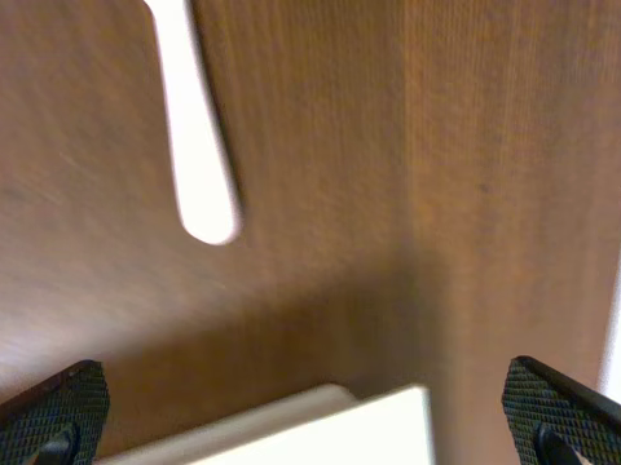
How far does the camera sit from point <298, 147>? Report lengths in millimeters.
Roughly 191 millimeters
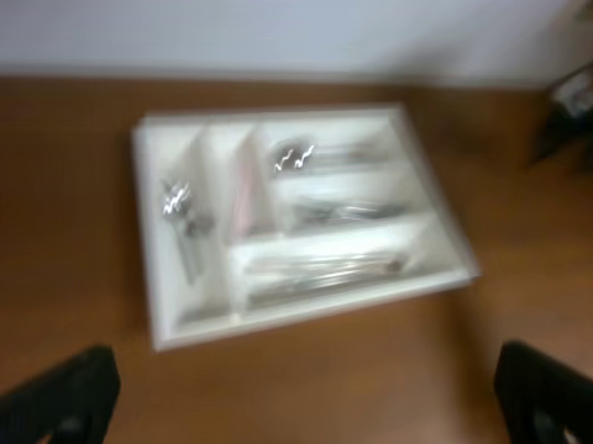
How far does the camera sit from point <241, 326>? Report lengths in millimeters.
Roughly 475 millimeters
